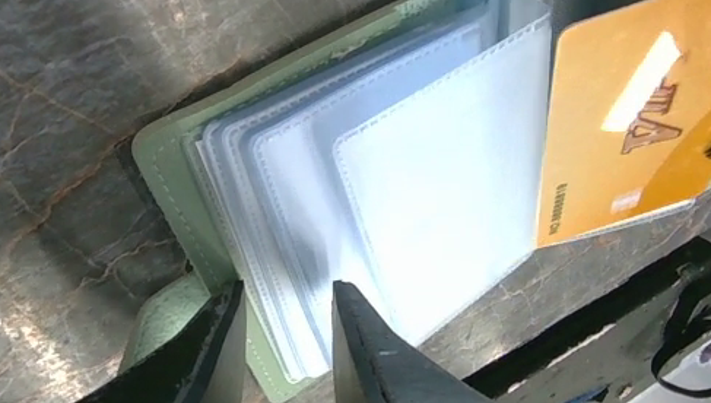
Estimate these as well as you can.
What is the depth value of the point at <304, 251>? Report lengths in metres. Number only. 0.140
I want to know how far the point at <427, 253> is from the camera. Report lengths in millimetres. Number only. 163
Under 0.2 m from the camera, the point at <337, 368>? yep
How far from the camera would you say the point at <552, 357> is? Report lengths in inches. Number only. 11.9
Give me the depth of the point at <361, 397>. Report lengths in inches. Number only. 3.3
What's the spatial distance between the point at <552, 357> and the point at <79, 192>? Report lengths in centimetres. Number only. 24.7
